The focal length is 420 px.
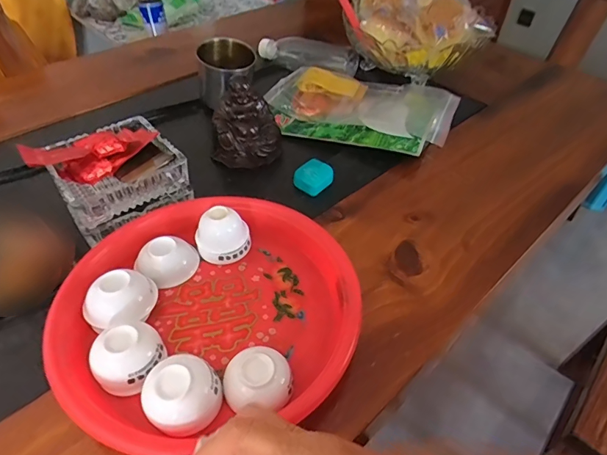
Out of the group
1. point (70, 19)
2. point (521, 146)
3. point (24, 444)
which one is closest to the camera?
point (24, 444)

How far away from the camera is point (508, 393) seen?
1.06 metres

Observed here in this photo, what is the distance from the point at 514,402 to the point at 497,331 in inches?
7.63

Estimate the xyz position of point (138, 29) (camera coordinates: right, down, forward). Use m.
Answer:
(-0.489, -0.587, 1.242)

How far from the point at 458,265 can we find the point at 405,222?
74 millimetres

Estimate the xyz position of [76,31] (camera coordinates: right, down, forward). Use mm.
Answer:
(-760, -659, 1403)

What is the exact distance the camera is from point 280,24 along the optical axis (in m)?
1.21

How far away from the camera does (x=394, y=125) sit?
58.5cm

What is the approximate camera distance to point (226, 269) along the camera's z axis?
417mm

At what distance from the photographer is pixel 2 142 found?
560 mm

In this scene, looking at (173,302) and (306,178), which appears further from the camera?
(306,178)

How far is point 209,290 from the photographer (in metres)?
0.40

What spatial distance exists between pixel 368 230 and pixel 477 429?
2.580ft

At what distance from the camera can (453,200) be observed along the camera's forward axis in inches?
20.00

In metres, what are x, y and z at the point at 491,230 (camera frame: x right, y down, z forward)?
(0.211, 0.003, 0.471)

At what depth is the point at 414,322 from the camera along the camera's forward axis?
0.38 metres

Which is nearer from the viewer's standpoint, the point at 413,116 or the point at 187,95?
the point at 413,116

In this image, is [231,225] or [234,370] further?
[231,225]

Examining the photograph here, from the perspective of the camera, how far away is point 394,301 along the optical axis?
1.304 ft

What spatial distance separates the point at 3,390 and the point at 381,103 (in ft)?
1.85

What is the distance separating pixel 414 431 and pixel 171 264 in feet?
2.73

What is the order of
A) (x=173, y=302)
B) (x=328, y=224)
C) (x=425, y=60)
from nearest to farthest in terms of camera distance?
(x=173, y=302) → (x=328, y=224) → (x=425, y=60)

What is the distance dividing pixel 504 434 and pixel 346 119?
85.7cm
